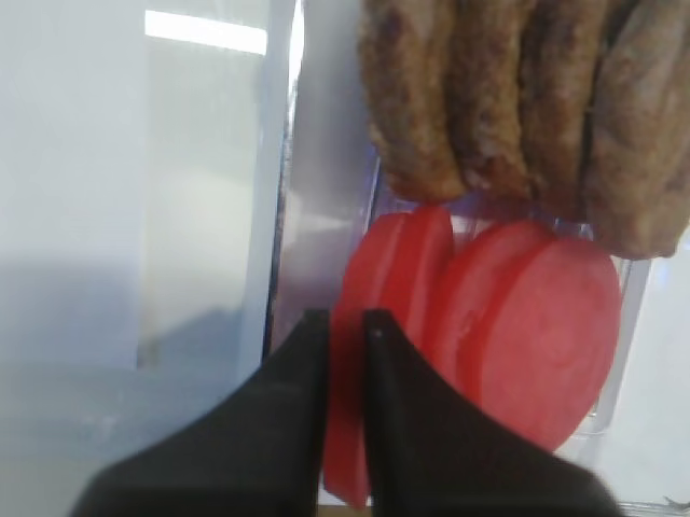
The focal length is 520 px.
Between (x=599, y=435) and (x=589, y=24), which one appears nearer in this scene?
(x=589, y=24)

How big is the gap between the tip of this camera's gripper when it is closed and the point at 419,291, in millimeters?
29

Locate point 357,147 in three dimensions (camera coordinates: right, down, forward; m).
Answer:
(0.003, -0.035, 0.190)

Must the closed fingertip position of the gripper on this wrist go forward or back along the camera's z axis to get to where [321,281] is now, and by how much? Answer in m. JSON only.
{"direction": "forward", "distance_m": 0.073}

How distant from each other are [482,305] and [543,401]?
0.162ft

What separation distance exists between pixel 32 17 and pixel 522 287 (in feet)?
0.578

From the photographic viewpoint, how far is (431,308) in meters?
0.152

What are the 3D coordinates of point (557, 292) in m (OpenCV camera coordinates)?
(0.070, 0.017, 0.177)

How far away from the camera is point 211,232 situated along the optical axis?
0.608 feet

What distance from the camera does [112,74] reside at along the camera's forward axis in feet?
0.569

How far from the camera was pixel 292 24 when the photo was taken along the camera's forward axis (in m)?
0.179

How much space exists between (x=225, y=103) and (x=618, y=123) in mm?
120

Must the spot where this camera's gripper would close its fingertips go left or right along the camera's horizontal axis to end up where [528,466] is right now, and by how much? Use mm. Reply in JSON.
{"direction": "right", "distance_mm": 20}

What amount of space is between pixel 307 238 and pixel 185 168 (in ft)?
0.160

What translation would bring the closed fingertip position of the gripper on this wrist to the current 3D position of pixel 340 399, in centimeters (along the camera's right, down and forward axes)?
(-0.1, 1.0, -0.4)

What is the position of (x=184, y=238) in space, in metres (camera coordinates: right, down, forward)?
(-0.057, -0.001, 0.184)

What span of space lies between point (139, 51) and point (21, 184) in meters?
0.059

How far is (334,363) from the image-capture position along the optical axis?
0.118 m

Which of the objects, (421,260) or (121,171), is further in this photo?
(121,171)

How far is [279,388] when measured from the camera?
0.270ft

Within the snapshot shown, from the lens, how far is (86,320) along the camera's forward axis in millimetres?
183

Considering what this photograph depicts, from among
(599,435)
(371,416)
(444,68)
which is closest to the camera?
(371,416)

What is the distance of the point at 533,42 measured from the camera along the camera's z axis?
0.443 ft

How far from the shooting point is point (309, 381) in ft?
0.280

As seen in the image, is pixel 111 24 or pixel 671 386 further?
pixel 671 386

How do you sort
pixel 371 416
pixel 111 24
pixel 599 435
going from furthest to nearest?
pixel 599 435
pixel 111 24
pixel 371 416

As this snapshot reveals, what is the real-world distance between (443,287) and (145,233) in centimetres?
10.3
